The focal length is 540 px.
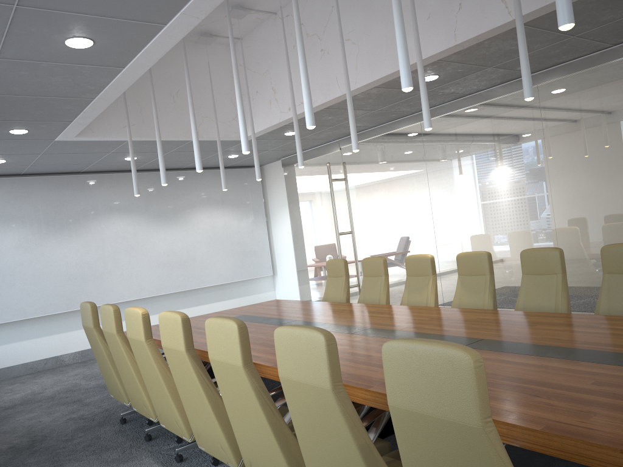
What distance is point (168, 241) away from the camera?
11.0 meters

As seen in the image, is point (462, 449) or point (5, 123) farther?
point (5, 123)

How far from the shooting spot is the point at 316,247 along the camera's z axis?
11.1m

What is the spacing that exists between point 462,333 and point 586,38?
3.61 metres

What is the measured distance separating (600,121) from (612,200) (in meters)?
0.95

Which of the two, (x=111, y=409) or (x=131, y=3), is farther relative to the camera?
(x=111, y=409)

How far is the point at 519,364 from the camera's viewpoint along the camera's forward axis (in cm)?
324

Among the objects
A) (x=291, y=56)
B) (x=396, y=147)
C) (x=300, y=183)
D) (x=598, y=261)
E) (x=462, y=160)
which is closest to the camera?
(x=598, y=261)

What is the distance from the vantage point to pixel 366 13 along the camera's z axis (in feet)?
20.5

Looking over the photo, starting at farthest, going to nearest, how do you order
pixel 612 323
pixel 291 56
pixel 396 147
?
pixel 396 147 > pixel 291 56 > pixel 612 323

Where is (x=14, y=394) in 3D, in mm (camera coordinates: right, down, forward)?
(-4428, 2402, 8054)

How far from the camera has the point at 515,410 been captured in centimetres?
252

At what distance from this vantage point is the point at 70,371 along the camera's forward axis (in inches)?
362

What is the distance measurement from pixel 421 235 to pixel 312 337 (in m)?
6.61

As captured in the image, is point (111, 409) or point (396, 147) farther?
point (396, 147)

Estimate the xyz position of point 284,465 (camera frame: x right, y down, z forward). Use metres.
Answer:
(-0.15, 1.32, 3.08)

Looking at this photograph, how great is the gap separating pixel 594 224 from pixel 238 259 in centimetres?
734

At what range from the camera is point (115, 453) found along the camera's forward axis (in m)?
5.11

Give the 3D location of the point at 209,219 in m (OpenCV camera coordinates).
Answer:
(-2.18, -0.29, 11.52)

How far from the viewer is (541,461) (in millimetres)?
3877

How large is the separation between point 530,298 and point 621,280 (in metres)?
0.87

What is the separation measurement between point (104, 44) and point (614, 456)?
4.21 metres

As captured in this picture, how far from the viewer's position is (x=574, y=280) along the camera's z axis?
683 cm
